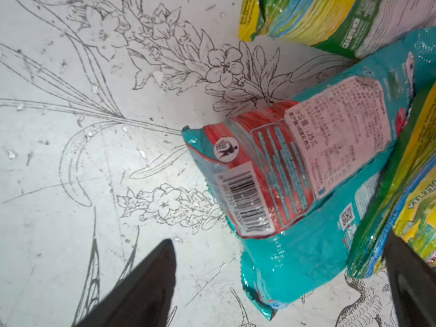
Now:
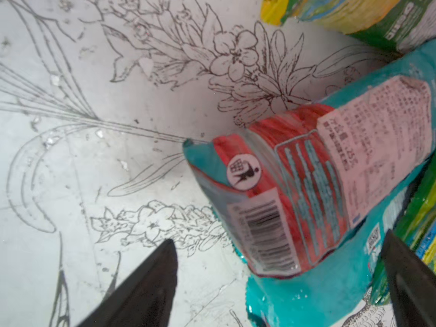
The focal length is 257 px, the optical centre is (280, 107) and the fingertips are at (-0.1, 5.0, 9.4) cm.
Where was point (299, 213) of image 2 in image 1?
[270, 181]
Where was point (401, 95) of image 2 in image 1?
[355, 91]
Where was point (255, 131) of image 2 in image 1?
[236, 120]
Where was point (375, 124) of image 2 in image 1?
[332, 114]
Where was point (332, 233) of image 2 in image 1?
[300, 201]
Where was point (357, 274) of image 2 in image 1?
[332, 246]
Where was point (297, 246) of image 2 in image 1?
[270, 209]
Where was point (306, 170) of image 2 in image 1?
[275, 148]
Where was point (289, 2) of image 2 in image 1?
[257, 24]
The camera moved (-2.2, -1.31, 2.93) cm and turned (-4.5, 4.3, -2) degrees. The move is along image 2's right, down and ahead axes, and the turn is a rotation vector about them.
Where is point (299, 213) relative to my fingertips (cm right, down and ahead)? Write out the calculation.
In image 1: (270, 181)
Lens distortion: small
Without the rotation = (270, 181) rotated by (4.5, -4.3, 2) degrees = (249, 159)
Shift in y = 159 − 213 = -54 px
Pixels from centre = 159 − 107 = 52 px
Depth = (focal length × move down − pixels from centre × move ahead) ÷ shift = (257 × (-1.31) − 52 × 2.93) ÷ (-54) = (-336.67 − 152.36) ÷ (-54) = -489.03 ÷ (-54) = 9.1 cm
Right of the camera ≈ 0.7 cm
Down from the camera ≈ 3.5 cm
From the fingertips = (right, down, depth) − fingertips = (0.7, 3.5, 9.1) − (-0.1, 5.0, 9.4) = (0.8, -1.5, -0.3) cm
Between the fingers? maybe
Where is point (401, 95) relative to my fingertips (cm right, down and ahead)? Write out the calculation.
In image 1: (355, 91)
Lens distortion: small
Without the rotation = (355, 91) rotated by (4.5, -4.3, 2) degrees = (336, 73)
Shift in x = 336 − 401 = -65 px
Pixels from centre = 336 − 280 = 56 px
Depth = (focal length × move right − pixels from centre × move ahead) ÷ shift = (257 × (-2.2) − 56 × 2.93) ÷ (-65) = (-565.4 − 164.08) ÷ (-65) = -729.48 ÷ (-65) = 11.2 cm
Right of the camera = (x − centre x) × depth ÷ focal length = (401 − 280) × 11.2 ÷ 257 = 5.3 cm
Down from the camera = (y − centre y) × depth ÷ focal length = (95 − 107) × 11.2 ÷ 257 = -0.5 cm
From the fingertips = (right, down, depth) − fingertips = (5.3, -0.5, 11.2) − (-0.1, 5.0, 9.4) = (5.4, -5.5, 1.8) cm
Between the fingers? no
